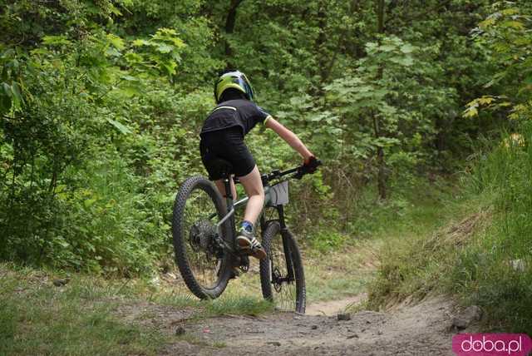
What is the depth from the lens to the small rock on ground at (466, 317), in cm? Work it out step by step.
Edge pixels: (452, 326), (480, 308)
Actual size across the view ~ 21.6 cm
Apparent size = sqrt((480 - 452)**2 + (326 - 308)**2) = 33 px
Focal length ~ 1440 px
Depth = focal length * actual size / apparent size = 1440 * 21.6 / 33 = 942.5 cm
